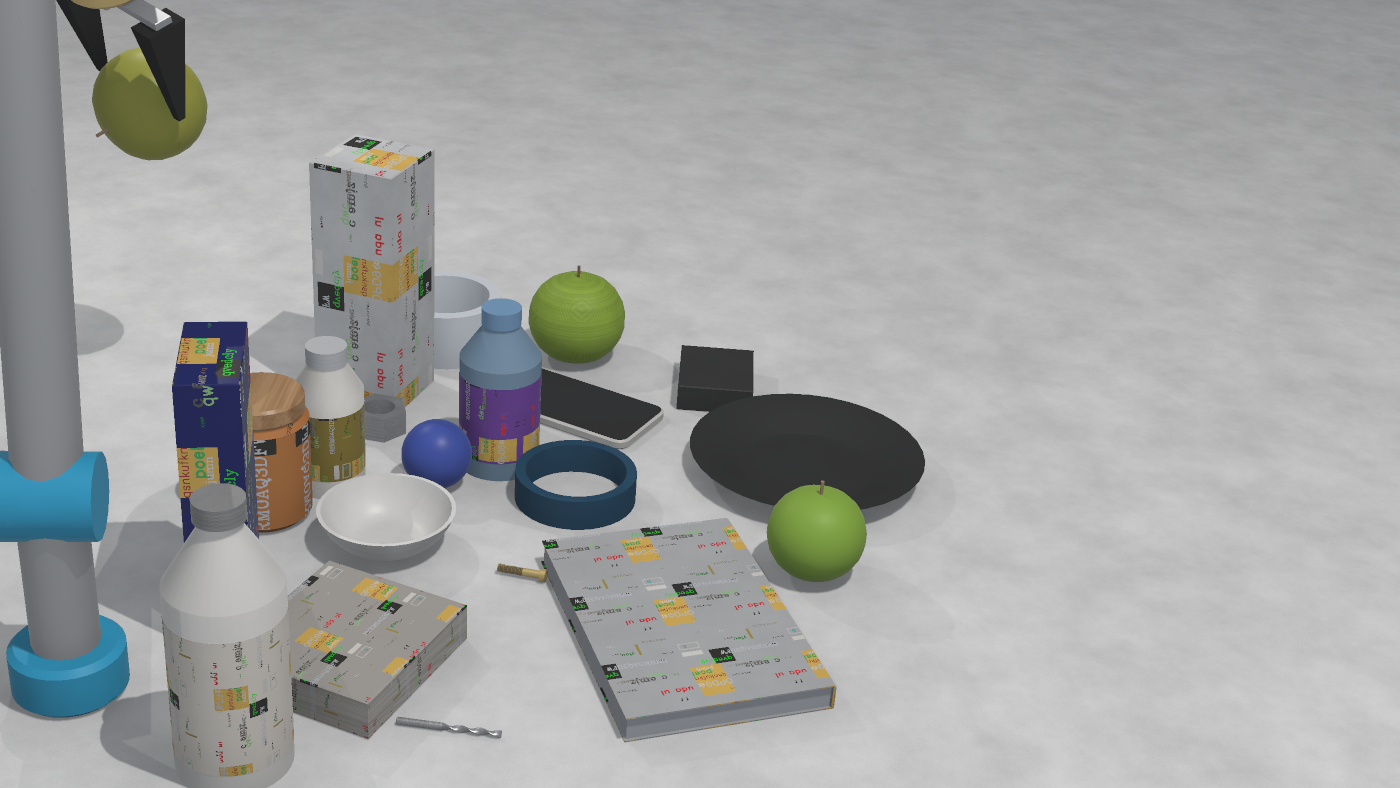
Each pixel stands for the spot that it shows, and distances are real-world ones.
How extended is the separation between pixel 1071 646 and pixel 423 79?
4.121 ft

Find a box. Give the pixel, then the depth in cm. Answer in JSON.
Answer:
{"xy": [365, 645], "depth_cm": 112.6}

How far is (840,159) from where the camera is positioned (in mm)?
2041

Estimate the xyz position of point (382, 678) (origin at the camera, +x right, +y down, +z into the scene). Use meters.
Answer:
(-0.195, 0.174, 1.098)

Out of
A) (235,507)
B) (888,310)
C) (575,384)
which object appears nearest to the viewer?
(235,507)

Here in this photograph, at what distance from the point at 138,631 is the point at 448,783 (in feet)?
0.84

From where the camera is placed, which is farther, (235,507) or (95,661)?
(95,661)

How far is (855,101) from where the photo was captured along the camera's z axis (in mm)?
2228

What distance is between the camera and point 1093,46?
8.251ft

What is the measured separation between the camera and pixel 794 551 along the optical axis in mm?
1243

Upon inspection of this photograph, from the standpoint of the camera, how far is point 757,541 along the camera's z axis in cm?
131.7

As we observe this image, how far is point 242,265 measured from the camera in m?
1.68

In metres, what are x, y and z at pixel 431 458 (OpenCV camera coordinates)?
(-0.198, 0.047, 1.318)

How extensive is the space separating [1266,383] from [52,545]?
41.58 inches

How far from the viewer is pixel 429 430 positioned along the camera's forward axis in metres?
1.32

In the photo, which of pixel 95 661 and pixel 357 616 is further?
pixel 357 616

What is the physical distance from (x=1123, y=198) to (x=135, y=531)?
117.7 centimetres

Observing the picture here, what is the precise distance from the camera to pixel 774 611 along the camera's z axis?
1208mm
